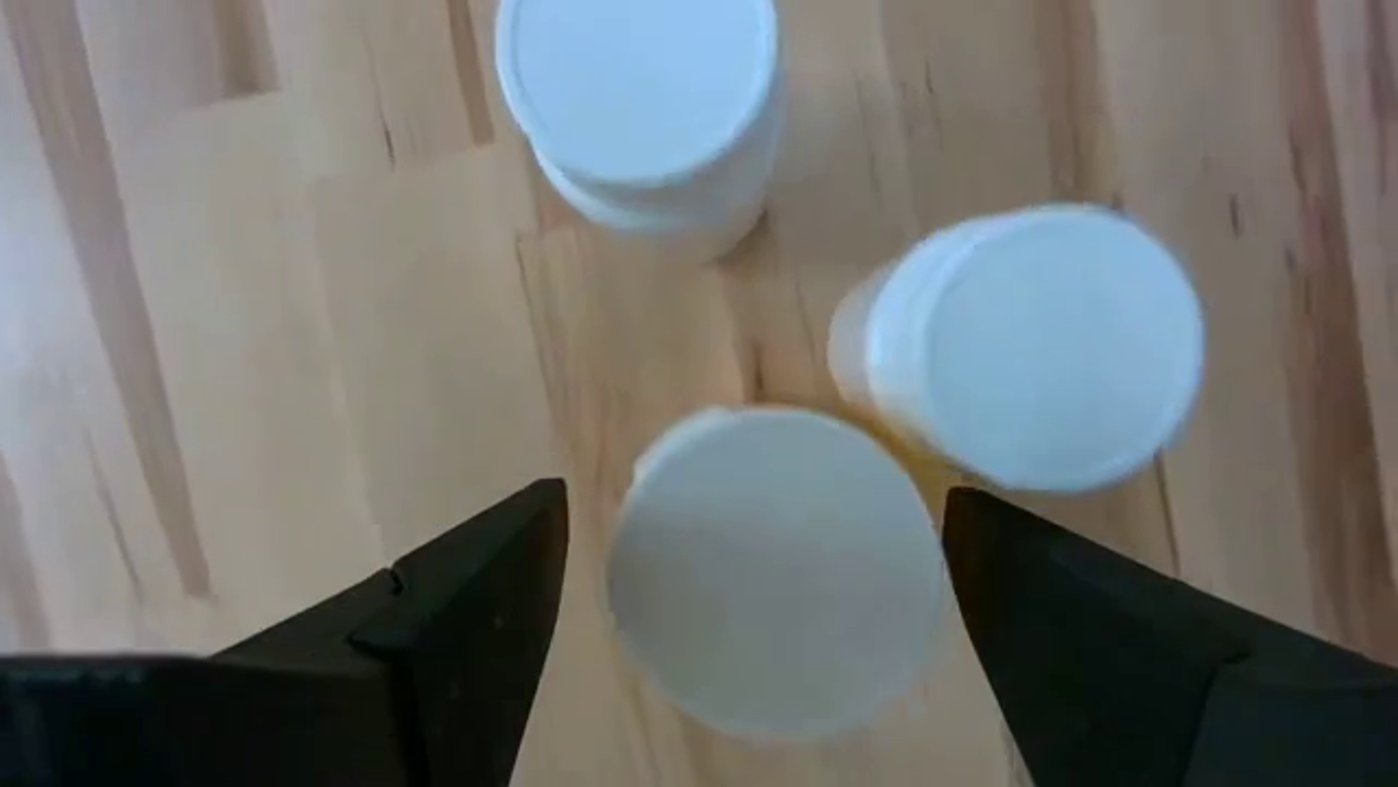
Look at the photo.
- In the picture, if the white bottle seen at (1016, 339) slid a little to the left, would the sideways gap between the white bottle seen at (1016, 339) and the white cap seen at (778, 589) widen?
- no
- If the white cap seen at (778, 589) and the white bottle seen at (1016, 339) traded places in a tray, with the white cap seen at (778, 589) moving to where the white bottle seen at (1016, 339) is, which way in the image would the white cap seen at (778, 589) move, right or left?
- right
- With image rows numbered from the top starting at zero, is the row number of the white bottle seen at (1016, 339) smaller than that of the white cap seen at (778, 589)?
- yes
